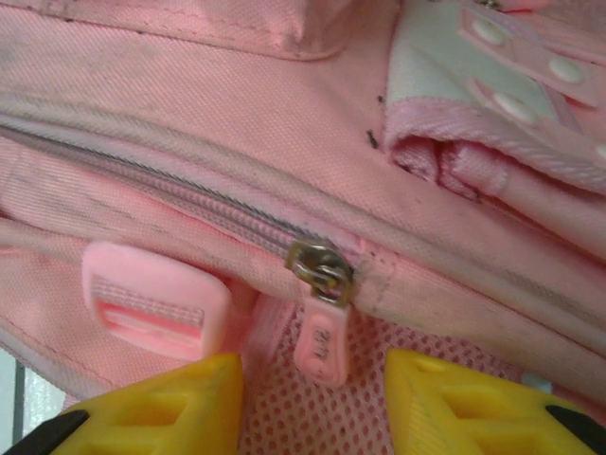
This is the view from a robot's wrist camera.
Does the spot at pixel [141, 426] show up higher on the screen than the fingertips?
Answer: no
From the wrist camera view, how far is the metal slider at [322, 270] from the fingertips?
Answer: around 29 millimeters
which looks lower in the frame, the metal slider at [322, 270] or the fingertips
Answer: the fingertips
